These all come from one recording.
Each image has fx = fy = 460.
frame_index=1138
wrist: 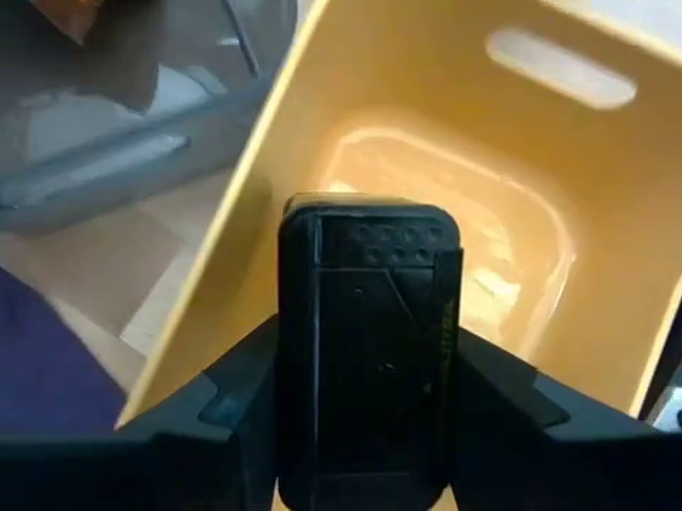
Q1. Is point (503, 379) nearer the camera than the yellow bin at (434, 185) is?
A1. Yes

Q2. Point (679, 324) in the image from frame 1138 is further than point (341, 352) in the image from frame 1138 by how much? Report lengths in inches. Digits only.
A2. 4.5

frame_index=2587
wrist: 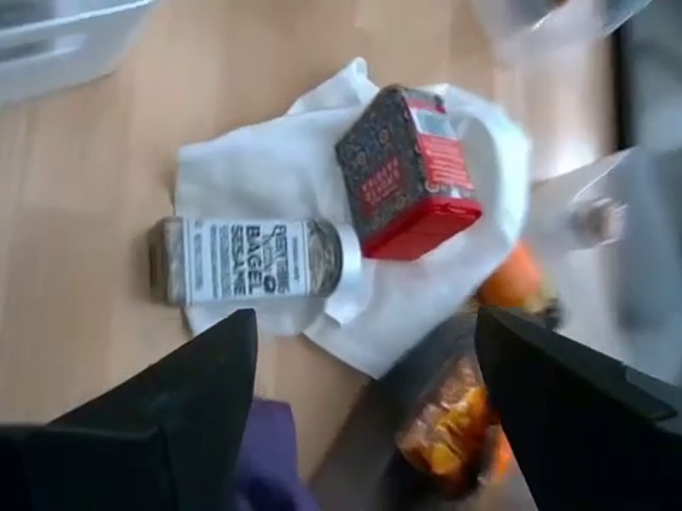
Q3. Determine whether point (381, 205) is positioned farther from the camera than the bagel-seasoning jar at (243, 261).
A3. Yes

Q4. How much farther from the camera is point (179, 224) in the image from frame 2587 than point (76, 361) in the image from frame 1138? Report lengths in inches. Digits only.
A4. 1.5

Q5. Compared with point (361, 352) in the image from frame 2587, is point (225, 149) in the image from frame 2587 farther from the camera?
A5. No

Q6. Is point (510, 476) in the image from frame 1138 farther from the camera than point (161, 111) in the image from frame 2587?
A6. No

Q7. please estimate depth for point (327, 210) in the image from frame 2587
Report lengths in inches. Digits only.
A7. 11.2

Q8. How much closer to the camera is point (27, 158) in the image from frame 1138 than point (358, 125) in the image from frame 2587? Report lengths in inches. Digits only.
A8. 3.9

